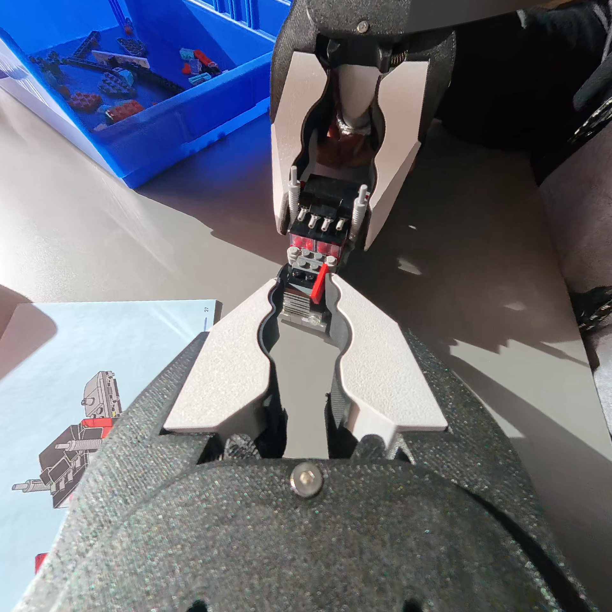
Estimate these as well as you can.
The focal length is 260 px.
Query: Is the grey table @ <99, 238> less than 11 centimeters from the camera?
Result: no
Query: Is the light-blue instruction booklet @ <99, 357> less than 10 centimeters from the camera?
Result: no
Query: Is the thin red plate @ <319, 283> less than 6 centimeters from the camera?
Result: no
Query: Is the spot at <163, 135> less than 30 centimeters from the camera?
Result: yes
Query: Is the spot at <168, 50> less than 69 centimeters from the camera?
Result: yes
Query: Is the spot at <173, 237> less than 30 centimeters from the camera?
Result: yes
